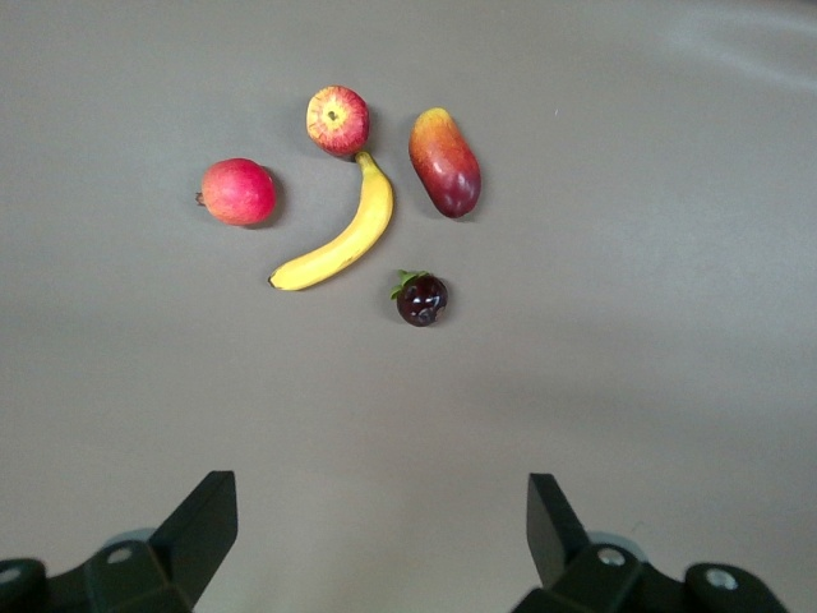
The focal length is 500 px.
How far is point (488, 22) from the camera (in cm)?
56.3
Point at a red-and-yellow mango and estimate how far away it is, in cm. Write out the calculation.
Pixel: (446, 162)
Edges: (419, 116), (471, 211)
Span in pixels = √((471 − 419)² + (211 − 116)²) = 108 px
Real span ≈ 11.9 cm
Depth = focal length × real span / span in pixels = 500 × 11.9 / 108 = 55.1 cm
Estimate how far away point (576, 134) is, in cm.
57.5
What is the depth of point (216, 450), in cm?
64.5
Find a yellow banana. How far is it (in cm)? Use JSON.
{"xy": [338, 243], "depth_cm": 56.6}
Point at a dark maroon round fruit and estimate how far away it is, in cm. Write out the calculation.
Pixel: (421, 299)
Edges: (403, 319), (441, 281)
Span in pixels = √((441 − 403)² + (319 − 281)²) = 54 px
Real span ≈ 6.1 cm
Depth = focal length × real span / span in pixels = 500 × 6.1 / 54 = 56.5 cm
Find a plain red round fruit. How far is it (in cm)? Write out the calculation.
Pixel: (239, 192)
Edges: (199, 192), (276, 192)
Span in pixels = 276 − 199 = 77 px
Real span ≈ 8.2 cm
Depth = focal length × real span / span in pixels = 500 × 8.2 / 77 = 53.2 cm
